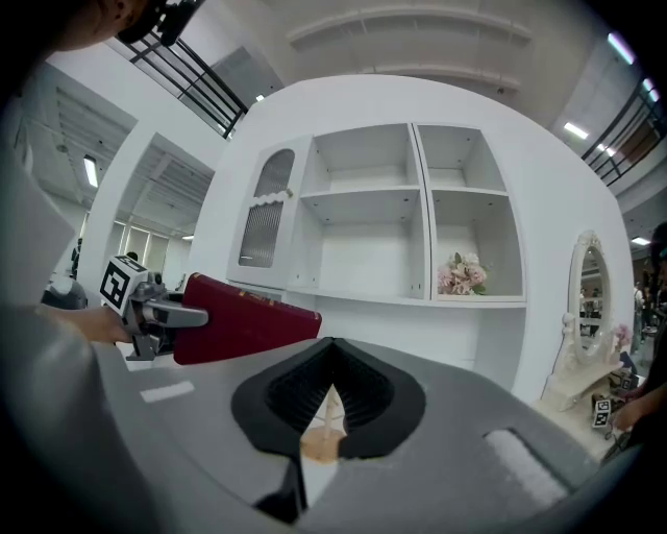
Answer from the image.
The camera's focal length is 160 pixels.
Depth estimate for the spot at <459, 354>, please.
Measured from the camera, the spot at <459, 354> is 46.0 centimetres away.

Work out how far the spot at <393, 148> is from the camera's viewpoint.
The spot at <393, 148> has a depth from the camera of 56.2 centimetres.

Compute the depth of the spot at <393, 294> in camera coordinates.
The distance from the camera to the spot at <393, 294> is 58.4 centimetres.

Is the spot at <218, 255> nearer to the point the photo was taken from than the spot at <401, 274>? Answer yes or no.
No

